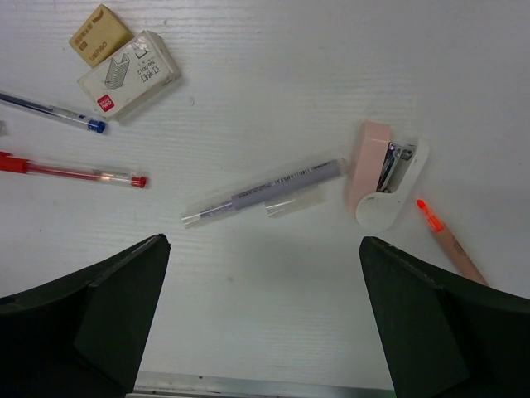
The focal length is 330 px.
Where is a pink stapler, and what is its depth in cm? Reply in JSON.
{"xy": [385, 169], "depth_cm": 20.1}
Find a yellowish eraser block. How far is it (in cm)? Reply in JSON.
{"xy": [103, 33], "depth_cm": 19.5}
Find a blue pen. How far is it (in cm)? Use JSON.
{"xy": [67, 116], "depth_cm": 21.5}
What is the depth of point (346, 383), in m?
0.265
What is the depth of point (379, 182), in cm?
20.3
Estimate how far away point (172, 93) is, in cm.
21.4
